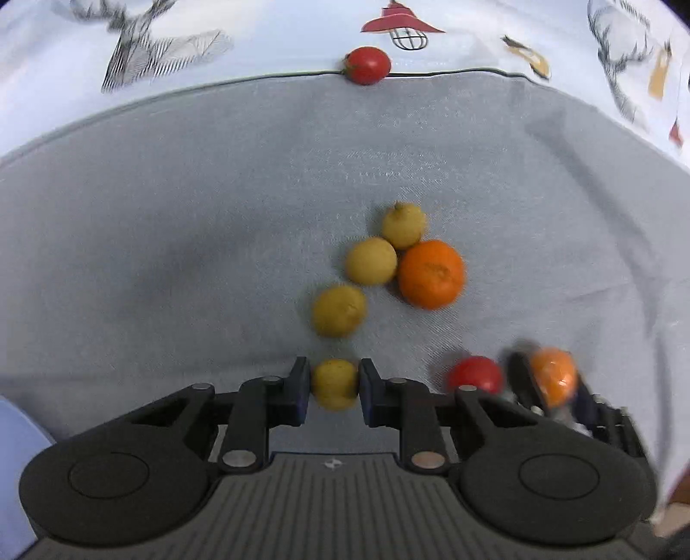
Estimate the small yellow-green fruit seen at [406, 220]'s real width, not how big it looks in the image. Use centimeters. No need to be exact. About 2 centimeters.
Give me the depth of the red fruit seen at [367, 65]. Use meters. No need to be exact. About 0.18 meters.
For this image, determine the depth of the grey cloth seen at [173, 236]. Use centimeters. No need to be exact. About 16 centimeters.
